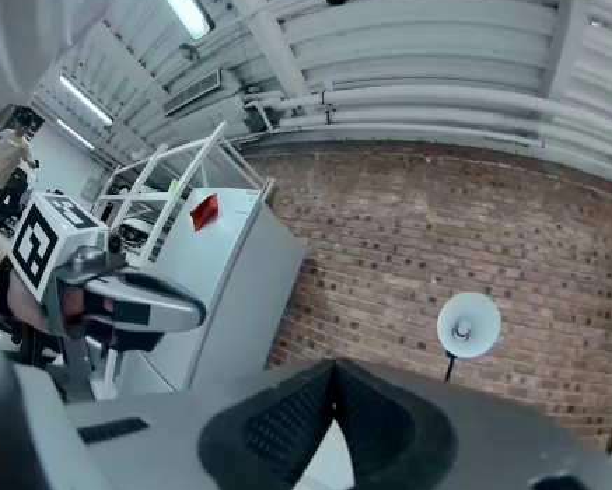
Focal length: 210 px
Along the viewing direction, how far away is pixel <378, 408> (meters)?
0.065
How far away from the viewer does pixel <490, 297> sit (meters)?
0.804
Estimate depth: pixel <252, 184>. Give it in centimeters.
158.1
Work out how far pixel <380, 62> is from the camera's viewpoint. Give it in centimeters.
110.6
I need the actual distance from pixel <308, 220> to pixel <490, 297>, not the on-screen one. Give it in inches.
45.8
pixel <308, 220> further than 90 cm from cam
yes
